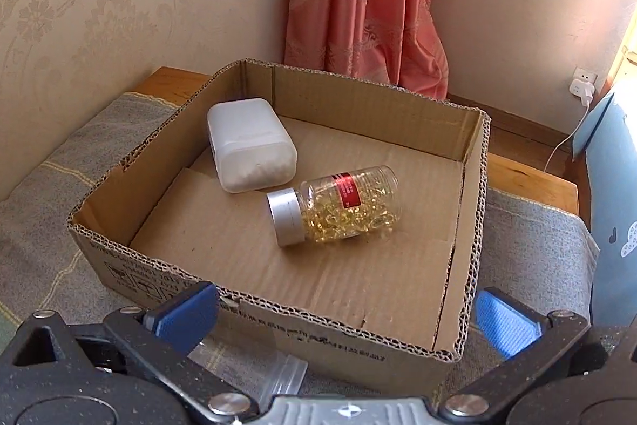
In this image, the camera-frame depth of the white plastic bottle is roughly 30.5 centimetres.
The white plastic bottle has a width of 6.4 centimetres.
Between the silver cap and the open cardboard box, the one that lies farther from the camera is the open cardboard box.
